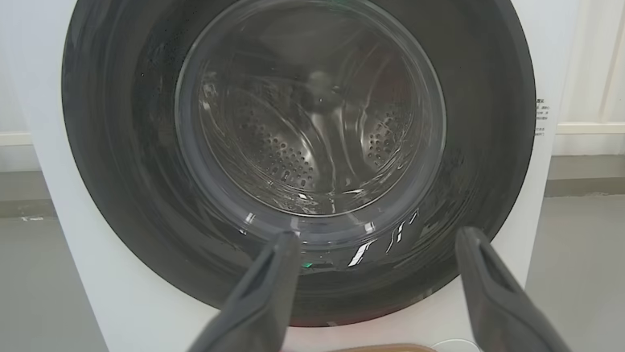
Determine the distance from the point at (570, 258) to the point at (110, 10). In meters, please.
1.043m.
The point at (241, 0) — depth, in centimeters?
38.5cm.
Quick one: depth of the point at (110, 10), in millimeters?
371mm.
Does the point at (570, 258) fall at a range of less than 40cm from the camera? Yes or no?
No.
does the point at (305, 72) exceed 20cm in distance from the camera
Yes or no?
Yes.
